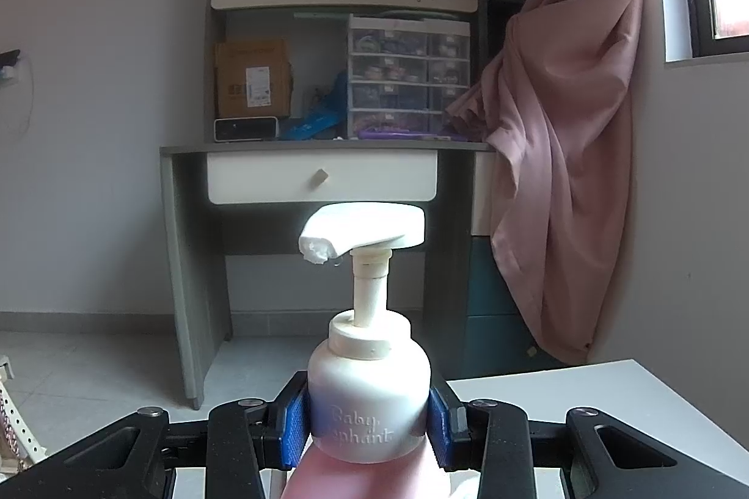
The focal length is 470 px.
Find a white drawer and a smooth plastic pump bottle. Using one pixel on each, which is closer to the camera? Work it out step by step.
White drawer: pixel (326, 174), depth ~ 109.9 cm
Smooth plastic pump bottle: pixel (371, 455), depth ~ 11.5 cm
Depths: 11.5 < 109.9
Closer to the camera: smooth plastic pump bottle
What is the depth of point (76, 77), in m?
1.361
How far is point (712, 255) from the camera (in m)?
0.782
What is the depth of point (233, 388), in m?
1.385
